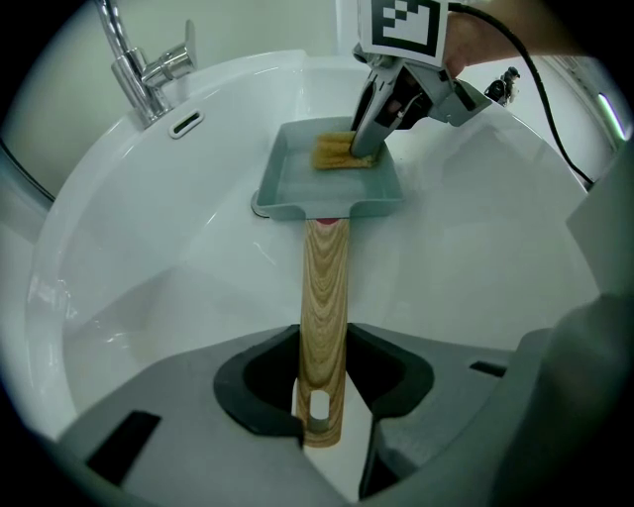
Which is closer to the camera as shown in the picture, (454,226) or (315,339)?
(315,339)

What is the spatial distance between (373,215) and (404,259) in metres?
0.06

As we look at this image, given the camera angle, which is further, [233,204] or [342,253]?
[233,204]

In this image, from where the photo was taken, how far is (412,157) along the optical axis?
20.0cm

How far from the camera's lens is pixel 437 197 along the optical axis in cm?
17.0

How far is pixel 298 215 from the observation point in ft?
0.52

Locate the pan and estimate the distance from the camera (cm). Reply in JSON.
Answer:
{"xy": [282, 167], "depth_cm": 20.9}

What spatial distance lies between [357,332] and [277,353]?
4.6cm

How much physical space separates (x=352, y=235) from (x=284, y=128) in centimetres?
22.8

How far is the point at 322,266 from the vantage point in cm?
11.2

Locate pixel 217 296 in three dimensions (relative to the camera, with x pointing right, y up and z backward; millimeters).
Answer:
(-109, -48, -141)

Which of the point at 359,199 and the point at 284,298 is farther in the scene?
the point at 359,199

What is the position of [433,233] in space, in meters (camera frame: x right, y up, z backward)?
(0.138, 0.023, -0.153)

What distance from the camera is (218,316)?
0.433 ft

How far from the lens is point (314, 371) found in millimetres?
77

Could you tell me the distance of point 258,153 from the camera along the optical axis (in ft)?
0.71

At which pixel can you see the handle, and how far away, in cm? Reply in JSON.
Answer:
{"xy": [325, 318], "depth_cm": 9.2}

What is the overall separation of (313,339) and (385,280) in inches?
3.62

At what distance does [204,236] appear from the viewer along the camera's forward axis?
0.561 ft
